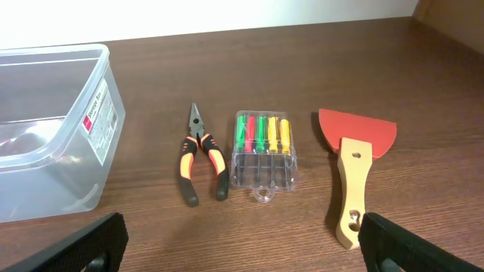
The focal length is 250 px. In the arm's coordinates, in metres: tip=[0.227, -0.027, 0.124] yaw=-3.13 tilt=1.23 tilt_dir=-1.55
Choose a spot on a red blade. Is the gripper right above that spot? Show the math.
Red blade: at (358, 128)
Where the gripper would land: below the image
Gap right in the image ≈ 0.150 m
Gap up in the image ≈ 0.188 m
Image right, in the arm's axes = (cos(yaw), sin(yaw)) = (cos(-3.13), sin(-3.13)) = (-1.000, -0.012)
Image up, in the arm's axes = (-sin(yaw), cos(yaw)) = (0.012, -1.000)
Move = gap right * image right + gap up * image up = 0.150 * (-1.000, -0.012) + 0.188 * (0.012, -1.000) = (-0.148, -0.190) m
Target = tip + move = (0.227, -0.027) + (-0.148, -0.190) = (0.079, -0.217) m
Distance to move = sqrt((-0.148)^2 + (-0.190)^2) = 0.241 m
Lined up (within 0.02 m)? 0.241 >= 0.02, so no
